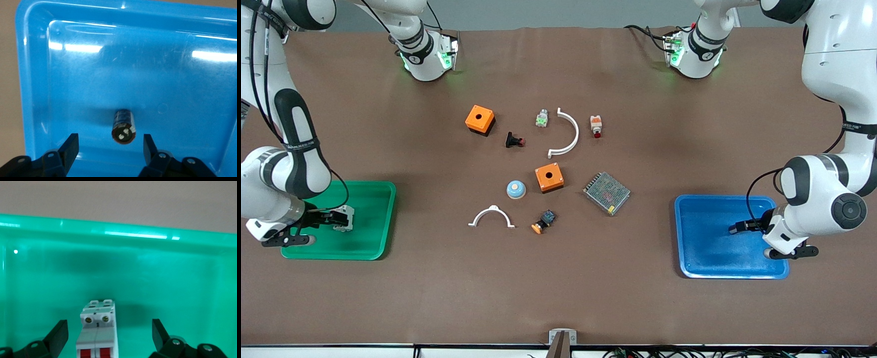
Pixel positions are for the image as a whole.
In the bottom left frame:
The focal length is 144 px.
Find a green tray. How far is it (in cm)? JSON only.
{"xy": [185, 277], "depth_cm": 18.8}
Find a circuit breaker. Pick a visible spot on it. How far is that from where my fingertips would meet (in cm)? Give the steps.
Where the fingertips would meet: at (110, 322), depth ~ 16.4 cm
Circuit breaker: at (97, 328), depth ~ 15.0 cm
Ahead = object depth - fingertip depth = 15.0 - 16.4 = -1.4 cm
Right of the fingertips ~ -1.2 cm
Down from the fingertips ~ 0.2 cm
Straight-line distance = sqrt(ahead**2 + right**2 + down**2) = sqrt((-1.4)**2 + (-1.2)**2 + 0.2**2) = 1.9 cm
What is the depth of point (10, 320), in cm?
19.3
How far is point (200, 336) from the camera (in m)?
0.198
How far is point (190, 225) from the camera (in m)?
0.180
